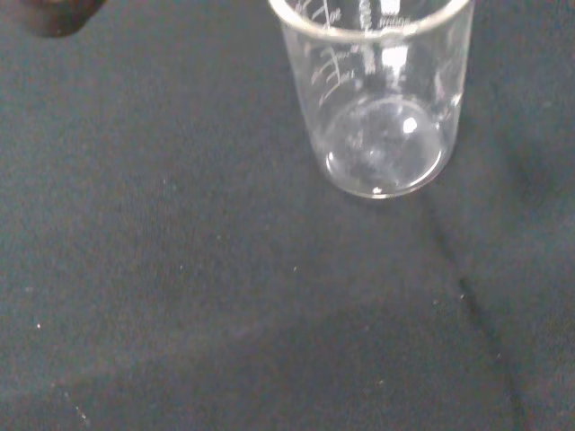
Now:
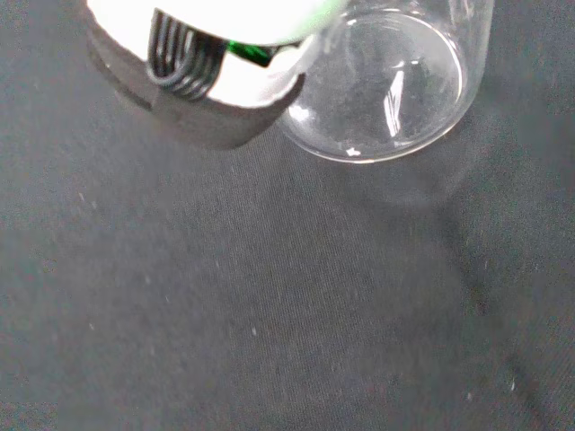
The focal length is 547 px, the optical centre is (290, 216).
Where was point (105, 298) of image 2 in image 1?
[189, 250]
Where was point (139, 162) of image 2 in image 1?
[205, 157]
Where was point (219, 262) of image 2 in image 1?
[268, 226]
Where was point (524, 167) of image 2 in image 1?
[472, 164]
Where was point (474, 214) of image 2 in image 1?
[439, 195]
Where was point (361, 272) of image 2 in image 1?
[365, 232]
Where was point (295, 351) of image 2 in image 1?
[322, 282]
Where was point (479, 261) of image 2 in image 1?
[441, 225]
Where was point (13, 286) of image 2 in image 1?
[121, 243]
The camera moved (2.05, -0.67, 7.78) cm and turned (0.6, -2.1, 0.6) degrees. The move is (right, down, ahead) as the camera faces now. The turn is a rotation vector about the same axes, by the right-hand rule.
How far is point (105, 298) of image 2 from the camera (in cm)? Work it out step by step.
Same point in image 1: (189, 250)
Lens distortion: small
Without the rotation = (189, 250) rotated by (-0.6, 2.1, -0.6) degrees = (210, 256)
Parallax in x = 210 - 105 = 105 px
Pixels from centre = 210 - 290 = -80 px
Depth = (focal length * move right - pixels from centre * move ahead) / parallax = (547 * 2.05 - (-80) * 7.78) / 105 = (1121.35 - (-622.4)) / 105 = 1743.75 / 105 = 16.6 cm
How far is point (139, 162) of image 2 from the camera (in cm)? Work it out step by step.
Same point in image 1: (205, 157)
Lens distortion: small
Without the rotation = (205, 157) rotated by (-0.6, 2.1, -0.6) degrees = (225, 164)
Parallax in x = 225 - 139 = 86 px
Pixels from centre = 225 - 290 = -65 px
Depth = (focal length * move right - pixels from centre * move ahead) / parallax = (547 * 2.05 - (-65) * 7.78) / 86 = (1121.35 - (-505.7)) / 86 = 1627.05 / 86 = 18.9 cm
